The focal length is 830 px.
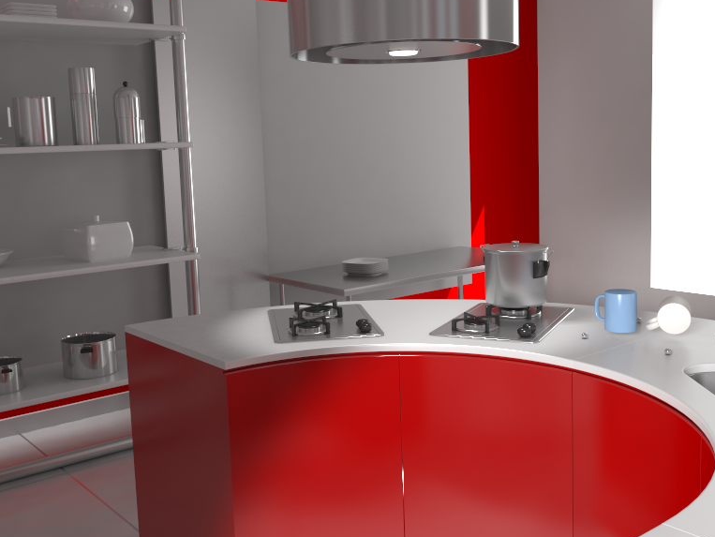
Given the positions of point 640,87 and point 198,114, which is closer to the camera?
point 198,114

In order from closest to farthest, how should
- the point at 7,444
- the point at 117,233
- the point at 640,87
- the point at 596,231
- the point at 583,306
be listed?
1. the point at 583,306
2. the point at 117,233
3. the point at 7,444
4. the point at 640,87
5. the point at 596,231

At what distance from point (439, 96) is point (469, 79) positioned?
68cm

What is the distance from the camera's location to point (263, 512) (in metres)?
2.16

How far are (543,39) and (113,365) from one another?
428 cm

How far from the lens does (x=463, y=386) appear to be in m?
2.15

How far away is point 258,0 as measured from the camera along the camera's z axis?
4.52m

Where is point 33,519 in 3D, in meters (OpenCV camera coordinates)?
(-1.25, 0.97, 3.25)

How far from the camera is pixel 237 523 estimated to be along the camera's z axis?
2120 mm

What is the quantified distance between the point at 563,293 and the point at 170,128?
3.61 metres

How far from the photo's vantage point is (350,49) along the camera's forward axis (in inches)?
88.0

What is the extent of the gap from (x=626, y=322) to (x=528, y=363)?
285 mm

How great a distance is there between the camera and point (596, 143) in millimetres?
6147

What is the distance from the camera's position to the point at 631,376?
1.81 m

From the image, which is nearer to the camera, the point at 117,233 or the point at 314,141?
the point at 117,233

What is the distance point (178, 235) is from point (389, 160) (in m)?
1.55

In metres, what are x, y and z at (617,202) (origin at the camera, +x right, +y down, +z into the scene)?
(1.90, -0.48, 6.07)

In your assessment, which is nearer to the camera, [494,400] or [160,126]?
[494,400]

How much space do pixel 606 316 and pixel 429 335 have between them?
1.52ft

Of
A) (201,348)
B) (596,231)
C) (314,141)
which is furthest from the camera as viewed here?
(596,231)

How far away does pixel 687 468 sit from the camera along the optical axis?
1613 millimetres

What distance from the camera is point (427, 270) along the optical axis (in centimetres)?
463

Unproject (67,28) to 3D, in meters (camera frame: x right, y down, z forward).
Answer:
(-1.21, -1.00, 3.43)
